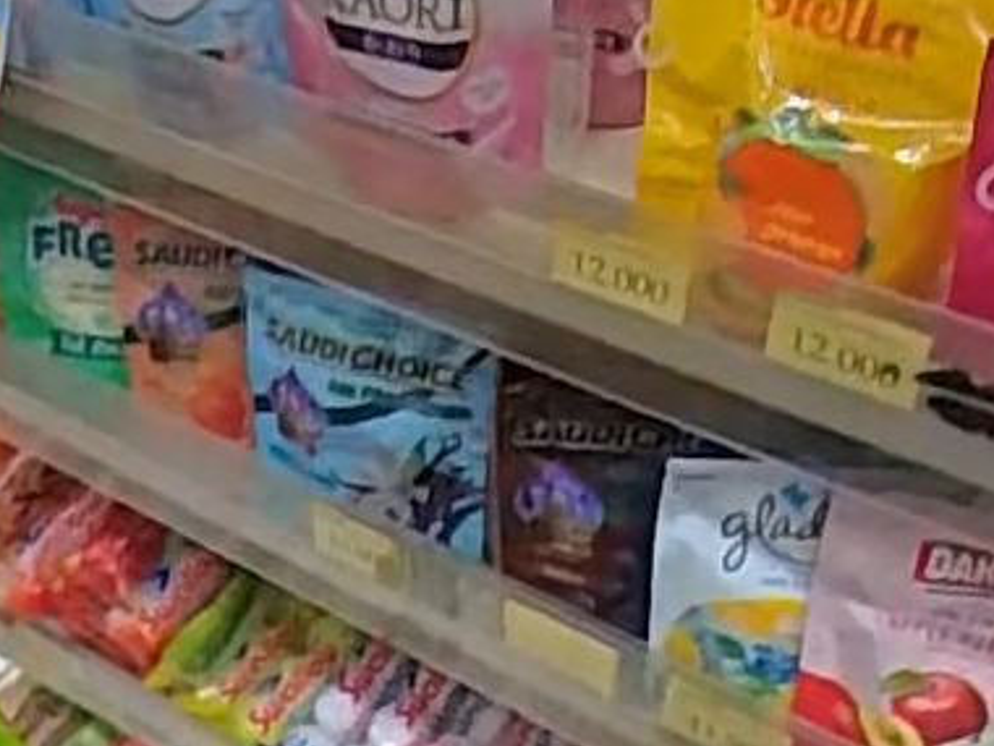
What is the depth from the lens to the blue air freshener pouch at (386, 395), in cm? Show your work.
Edges: (248, 265), (486, 559)
Actual size parallel to the image plane ≈ 17.3 cm
Apparent size = √((486 - 248)² + (559 - 265)²) = 378 px
Focal length ≈ 1540 px
Depth = focal length · actual size / apparent size = 1540 · 17.3 / 378 = 70.5 cm
